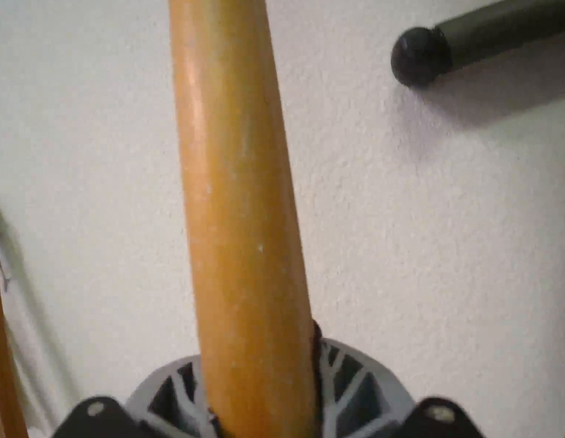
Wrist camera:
<question>i need the depth for pixel 160,166
Measure in cm.</question>
<answer>In camera coordinates, pixel 160,166 has a depth of 34.6 cm.</answer>
<question>Between pixel 382,246 and pixel 302,20, what's the distance? Measure in cm.</question>
<answer>The estimated distance from pixel 302,20 to pixel 382,246 is 20.1 cm.</answer>
<question>Of pixel 89,86 and pixel 286,52, which has the smaller depth?</question>
<answer>Comparing pixel 89,86 with pixel 286,52, the nearer to the camera is pixel 286,52.</answer>
<question>which is nearer, pixel 29,227 or pixel 302,20</question>
<answer>Out of pixel 29,227 and pixel 302,20, closest to the camera is pixel 302,20.</answer>
